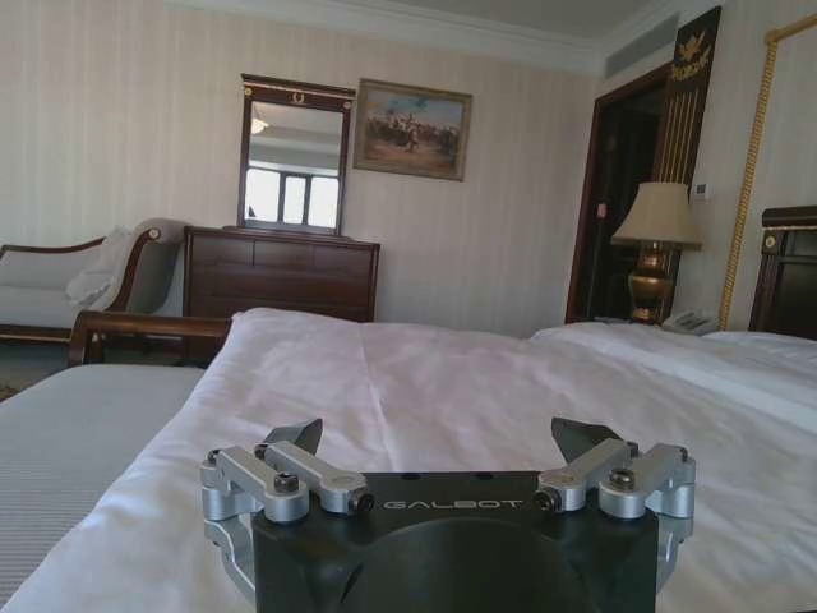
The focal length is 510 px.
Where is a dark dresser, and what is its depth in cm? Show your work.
Pixel: (239, 268)
Endpoints: (186, 271), (376, 277)
Apparent span = √((376 − 186)² + (277 − 271)²) = 190 px
Real span ≈ 111.5 cm
Depth = focal length × real span ÷ apparent span = 510 × 111.5 ÷ 190 = 299.3 cm
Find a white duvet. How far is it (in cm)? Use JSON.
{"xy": [406, 396], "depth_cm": 85.8}
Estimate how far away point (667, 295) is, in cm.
258.2
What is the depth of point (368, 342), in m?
1.252
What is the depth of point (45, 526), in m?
0.698
